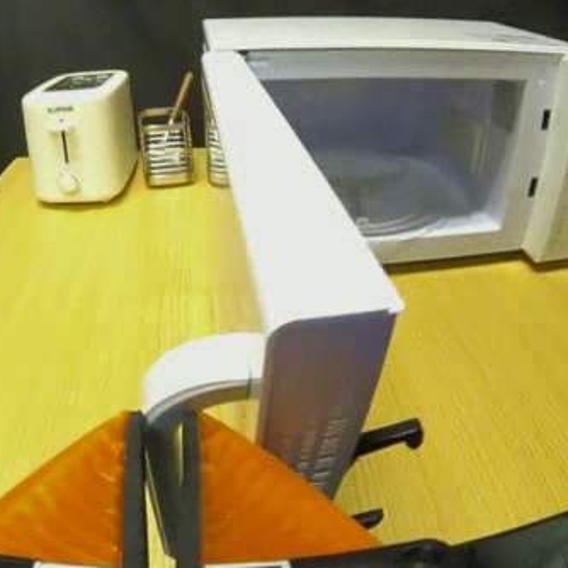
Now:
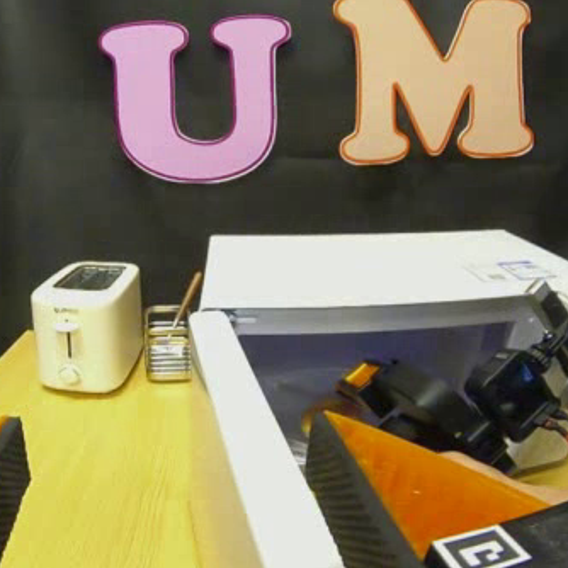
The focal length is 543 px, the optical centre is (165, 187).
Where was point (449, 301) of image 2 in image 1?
[461, 50]
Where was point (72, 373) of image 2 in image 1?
[70, 180]
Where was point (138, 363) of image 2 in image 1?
[136, 168]
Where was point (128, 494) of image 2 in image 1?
[148, 289]
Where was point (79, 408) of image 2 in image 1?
[80, 222]
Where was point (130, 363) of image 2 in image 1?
[128, 167]
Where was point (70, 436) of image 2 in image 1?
[74, 250]
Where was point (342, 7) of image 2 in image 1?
out of view
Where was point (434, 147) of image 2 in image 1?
out of view
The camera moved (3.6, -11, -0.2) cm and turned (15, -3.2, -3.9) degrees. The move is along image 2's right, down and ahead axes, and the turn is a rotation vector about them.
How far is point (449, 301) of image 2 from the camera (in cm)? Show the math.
In image 1: (461, 50)
Lens distortion: too large to triangulate
Depth ≈ 38.6 cm
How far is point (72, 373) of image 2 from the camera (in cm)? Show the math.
In image 1: (70, 180)
Lens distortion: too large to triangulate
Depth ≈ 67.1 cm
